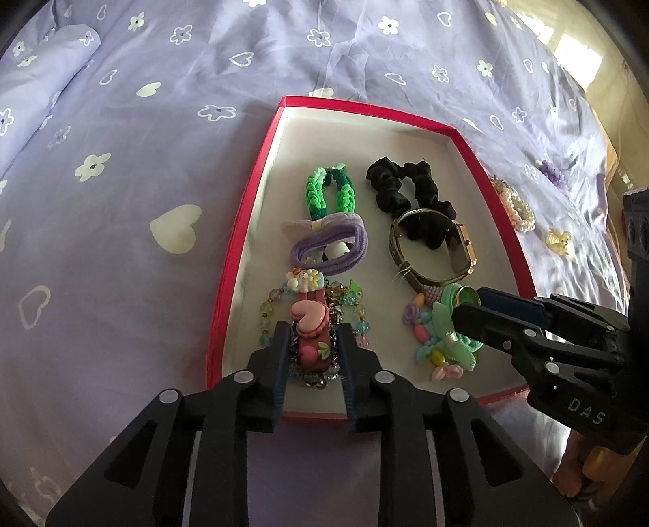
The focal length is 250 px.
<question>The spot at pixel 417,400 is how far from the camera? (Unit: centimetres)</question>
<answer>6.9 centimetres from the camera.</answer>
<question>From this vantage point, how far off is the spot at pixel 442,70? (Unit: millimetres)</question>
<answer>Its depth is about 332 millimetres.</answer>
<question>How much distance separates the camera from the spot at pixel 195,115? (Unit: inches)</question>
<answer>It's about 8.2 inches away.</answer>
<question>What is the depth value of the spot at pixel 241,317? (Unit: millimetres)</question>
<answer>Estimated at 132 millimetres.</answer>
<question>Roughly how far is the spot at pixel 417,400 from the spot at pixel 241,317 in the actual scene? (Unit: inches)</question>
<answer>I'd say 3.9 inches.</answer>
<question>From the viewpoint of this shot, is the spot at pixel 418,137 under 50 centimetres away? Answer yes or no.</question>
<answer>Yes.</answer>
